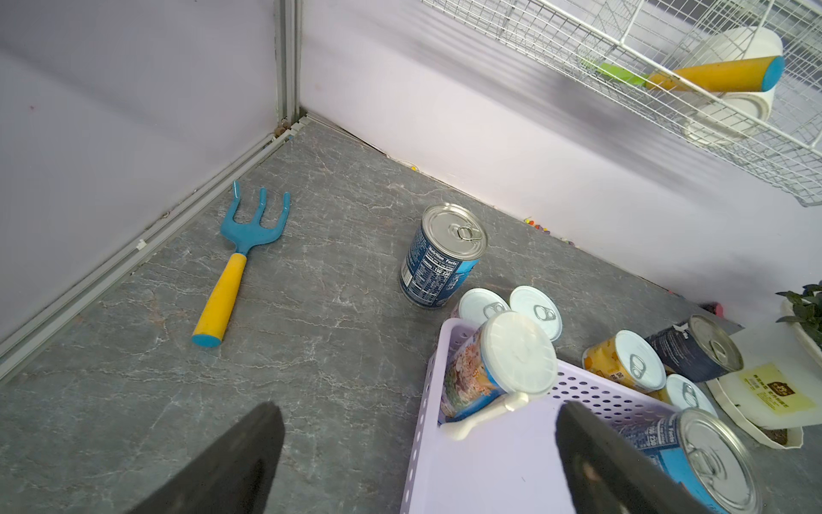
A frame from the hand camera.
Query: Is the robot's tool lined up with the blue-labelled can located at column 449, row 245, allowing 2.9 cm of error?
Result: Nope.
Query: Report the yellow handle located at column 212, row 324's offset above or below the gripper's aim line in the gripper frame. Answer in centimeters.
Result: 10.0 cm down.
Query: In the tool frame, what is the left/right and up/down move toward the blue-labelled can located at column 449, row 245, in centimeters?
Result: 4.0 cm right; 5.3 cm down.
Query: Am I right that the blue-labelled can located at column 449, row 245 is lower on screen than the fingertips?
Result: Nope.
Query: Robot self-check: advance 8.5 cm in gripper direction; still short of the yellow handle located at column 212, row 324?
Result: Yep.
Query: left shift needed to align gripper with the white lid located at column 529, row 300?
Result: Nope.
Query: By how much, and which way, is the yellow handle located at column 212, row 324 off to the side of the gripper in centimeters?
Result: 20.0 cm left.
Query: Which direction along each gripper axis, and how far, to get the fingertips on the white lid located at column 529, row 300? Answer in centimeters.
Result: 15.3 cm right; 14.0 cm down; 25.5 cm forward.
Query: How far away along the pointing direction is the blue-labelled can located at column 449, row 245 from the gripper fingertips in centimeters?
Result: 23.6 cm.
